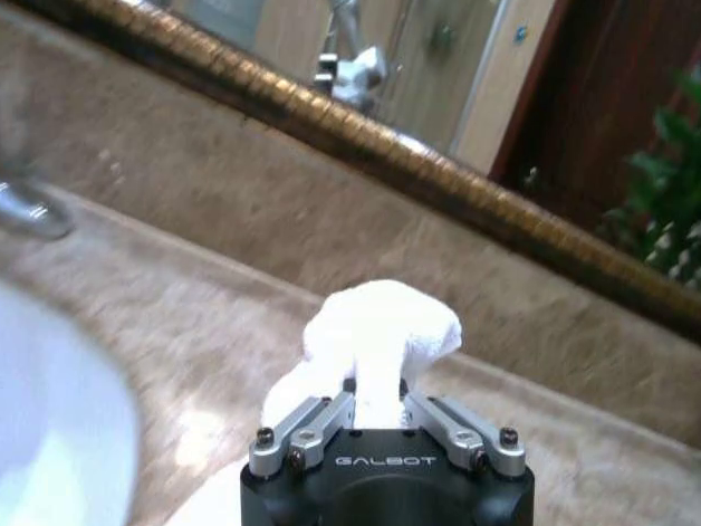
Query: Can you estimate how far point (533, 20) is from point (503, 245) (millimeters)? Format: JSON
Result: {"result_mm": 1347}
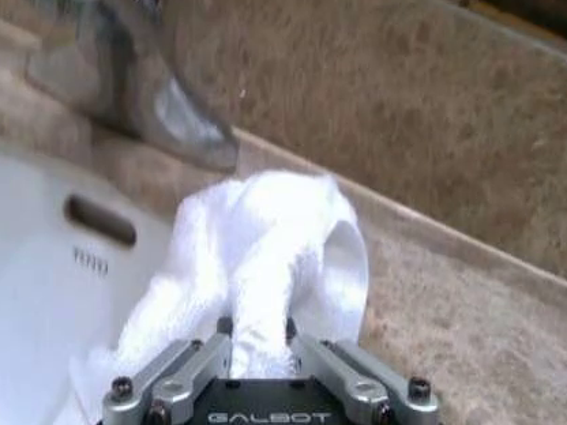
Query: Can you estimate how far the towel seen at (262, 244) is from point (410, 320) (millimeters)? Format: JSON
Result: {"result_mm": 102}
